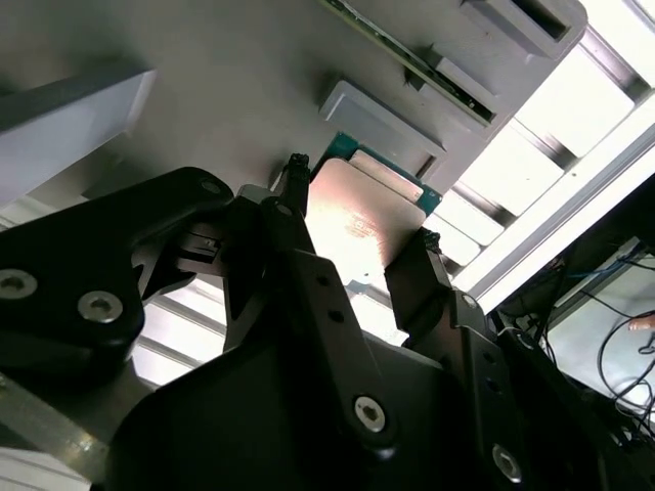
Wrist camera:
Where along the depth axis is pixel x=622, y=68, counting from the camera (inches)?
6.9
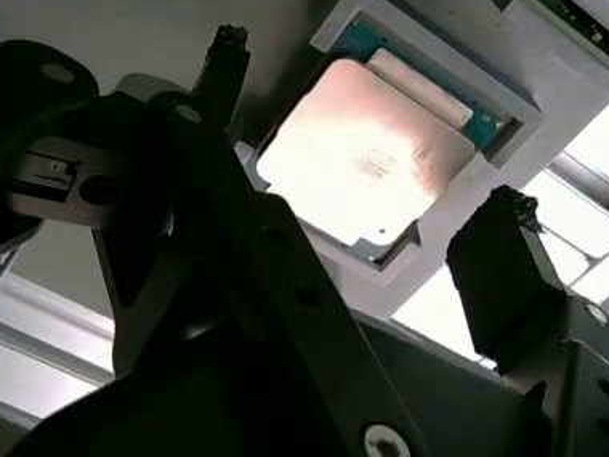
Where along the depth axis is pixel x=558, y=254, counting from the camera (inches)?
7.8
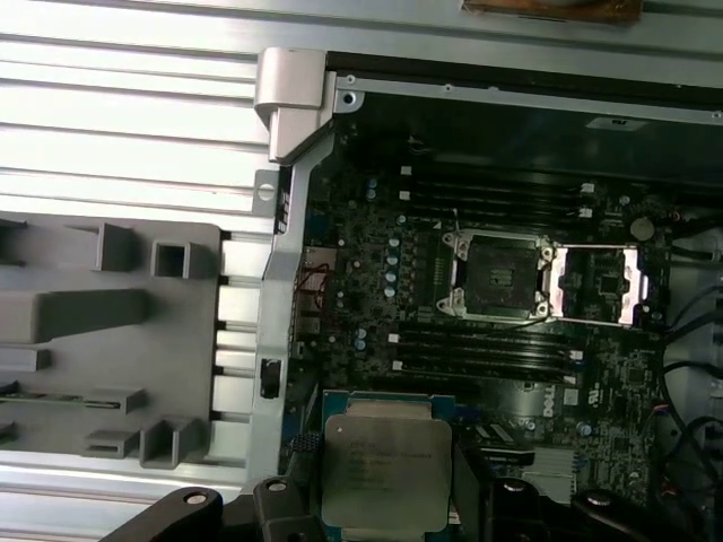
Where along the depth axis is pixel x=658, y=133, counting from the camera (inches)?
10.3
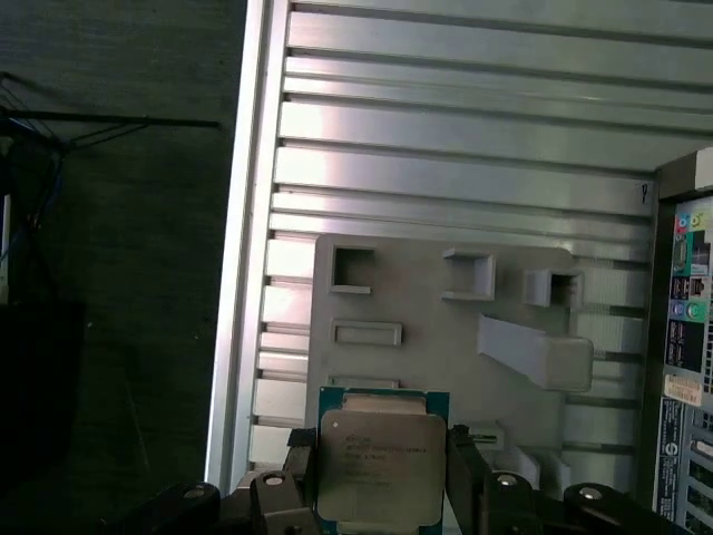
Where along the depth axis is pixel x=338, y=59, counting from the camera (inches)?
15.1
